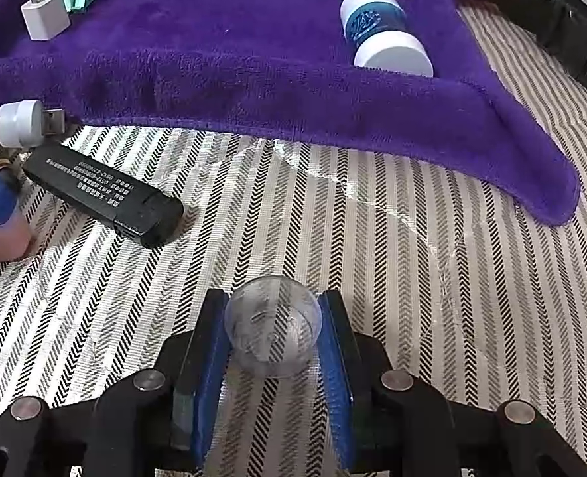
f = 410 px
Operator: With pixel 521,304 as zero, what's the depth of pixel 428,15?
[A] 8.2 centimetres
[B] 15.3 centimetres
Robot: [A] 8.2 centimetres
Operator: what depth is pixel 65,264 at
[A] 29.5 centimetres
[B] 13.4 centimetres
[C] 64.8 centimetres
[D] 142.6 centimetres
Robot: [B] 13.4 centimetres
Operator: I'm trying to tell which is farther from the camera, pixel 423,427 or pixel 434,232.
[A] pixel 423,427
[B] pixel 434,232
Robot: [B] pixel 434,232
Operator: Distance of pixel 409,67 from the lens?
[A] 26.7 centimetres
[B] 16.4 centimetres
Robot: [B] 16.4 centimetres
